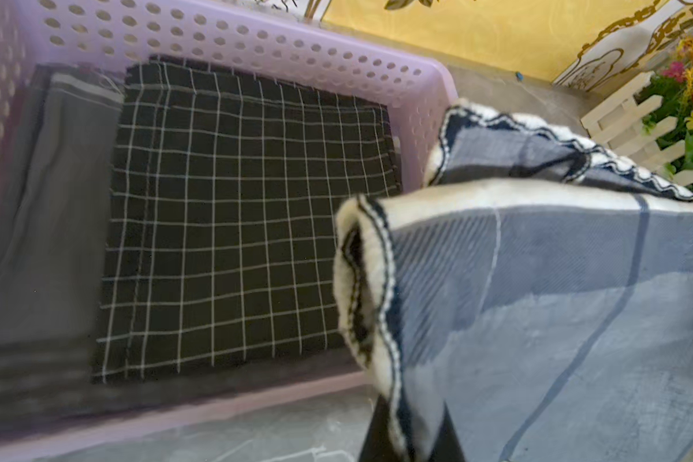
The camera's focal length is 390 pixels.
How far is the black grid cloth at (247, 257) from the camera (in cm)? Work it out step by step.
True size ≈ 21.0 cm
Opposite edges: (238, 364), (265, 77)
Size in the image = sqrt((265 - 238)^2 + (364 - 77)^2) = 288 px
Depth = focal length * true size / size in the image = 390 * 21.0 / 288 = 28.4 cm
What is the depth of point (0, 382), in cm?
19.7
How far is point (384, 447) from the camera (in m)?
0.07
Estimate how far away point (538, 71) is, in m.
0.67
